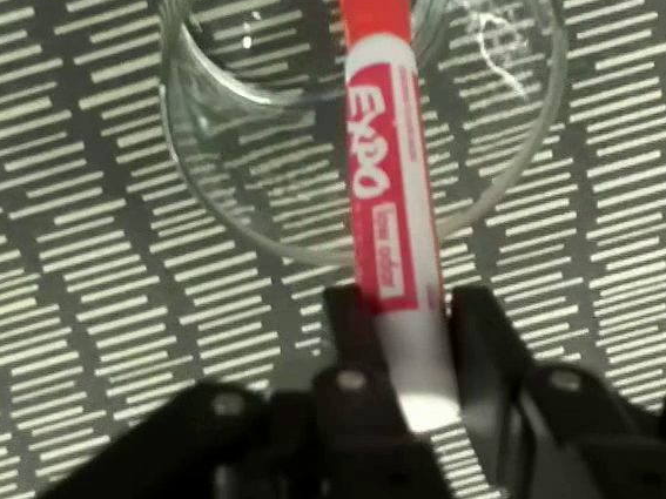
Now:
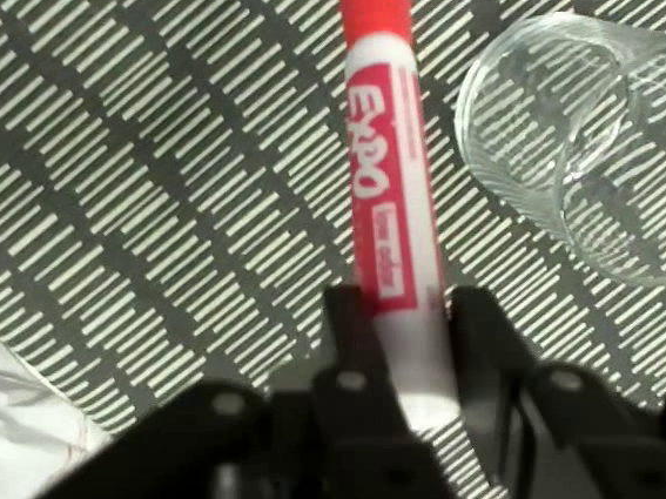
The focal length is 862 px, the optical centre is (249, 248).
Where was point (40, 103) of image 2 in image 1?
out of view
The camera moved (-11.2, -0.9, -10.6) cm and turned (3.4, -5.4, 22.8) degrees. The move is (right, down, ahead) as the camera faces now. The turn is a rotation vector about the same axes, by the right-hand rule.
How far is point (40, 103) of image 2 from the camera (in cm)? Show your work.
Same point in image 1: out of view, so can't triangulate
Depth ≈ 31.6 cm
